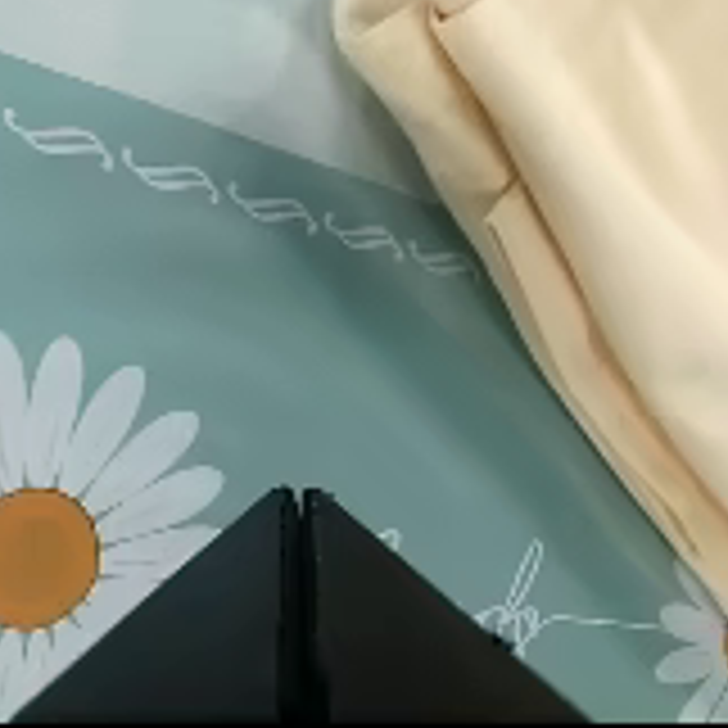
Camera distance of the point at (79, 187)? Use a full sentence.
The point at (79, 187) appears at a camera distance of 298 mm.
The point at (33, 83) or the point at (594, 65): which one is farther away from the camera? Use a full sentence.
Depth comparison of the point at (33, 83) and the point at (594, 65): the farther is the point at (594, 65).
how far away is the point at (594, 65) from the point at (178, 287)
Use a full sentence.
The 3D distance between the point at (178, 287) and the point at (594, 65) comes to 155 mm.
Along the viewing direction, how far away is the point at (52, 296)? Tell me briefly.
The depth of the point at (52, 296) is 292 mm.
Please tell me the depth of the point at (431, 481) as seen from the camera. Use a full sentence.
The point at (431, 481) appears at a camera distance of 366 mm.
